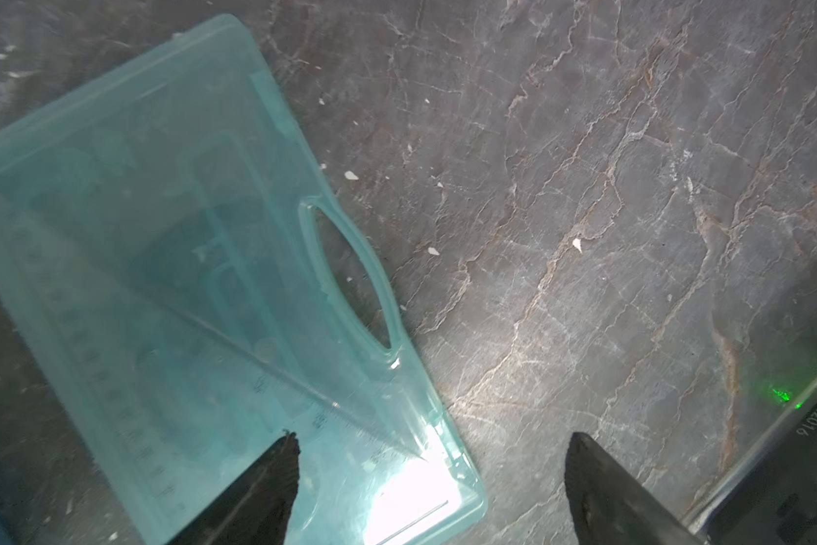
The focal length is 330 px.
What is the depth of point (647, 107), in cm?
17.7
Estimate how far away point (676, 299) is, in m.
0.18
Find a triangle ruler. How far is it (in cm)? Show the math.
Location: (248, 378)
Edge pixels: (73, 422), (373, 250)
Span in the image = √((373 − 73)² + (422 − 250)²) = 346 px
Actual span ≈ 17.1 cm
Depth = focal length × actual span / span in the image = 330 × 17.1 / 346 = 16.3 cm
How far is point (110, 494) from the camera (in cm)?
16.8
